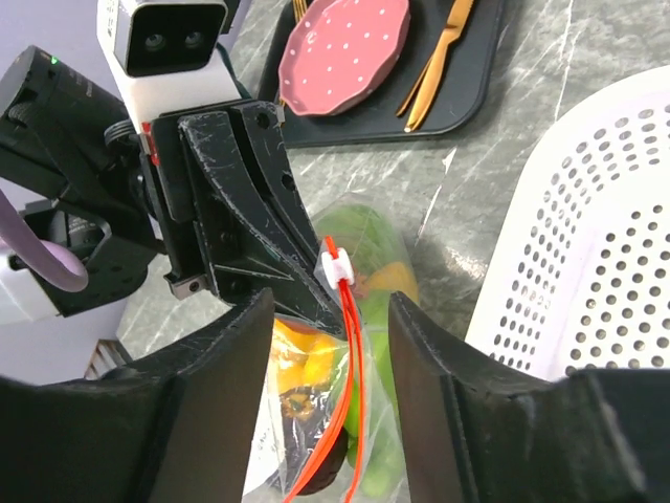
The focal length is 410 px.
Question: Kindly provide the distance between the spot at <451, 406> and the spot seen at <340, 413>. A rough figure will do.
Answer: 5 inches.

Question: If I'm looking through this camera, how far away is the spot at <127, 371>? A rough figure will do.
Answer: 3 inches.

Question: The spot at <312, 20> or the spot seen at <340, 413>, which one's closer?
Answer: The spot seen at <340, 413>.

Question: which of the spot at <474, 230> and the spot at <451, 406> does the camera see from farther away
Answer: The spot at <474, 230>.

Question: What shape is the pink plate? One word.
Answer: Round

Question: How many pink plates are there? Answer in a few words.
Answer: One pink plate

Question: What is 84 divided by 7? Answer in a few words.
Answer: It's 12

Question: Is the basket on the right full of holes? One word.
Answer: Yes

